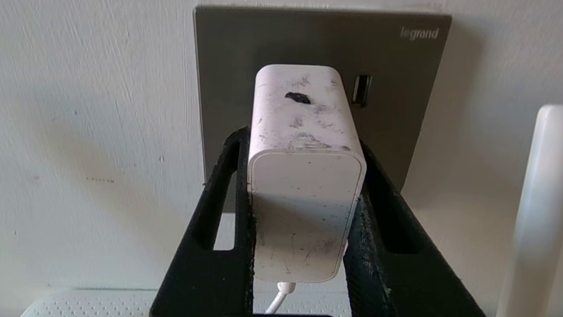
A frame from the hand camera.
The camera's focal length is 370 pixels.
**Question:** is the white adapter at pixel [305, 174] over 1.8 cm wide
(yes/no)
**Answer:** Yes.

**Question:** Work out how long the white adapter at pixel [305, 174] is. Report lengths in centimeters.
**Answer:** 7.1 cm.

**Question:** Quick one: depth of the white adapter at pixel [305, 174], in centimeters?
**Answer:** 9.3 cm.

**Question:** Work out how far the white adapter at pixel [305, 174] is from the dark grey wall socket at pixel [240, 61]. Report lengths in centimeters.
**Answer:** 5.8 cm.

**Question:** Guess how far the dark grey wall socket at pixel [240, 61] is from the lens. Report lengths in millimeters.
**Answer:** 133 mm.

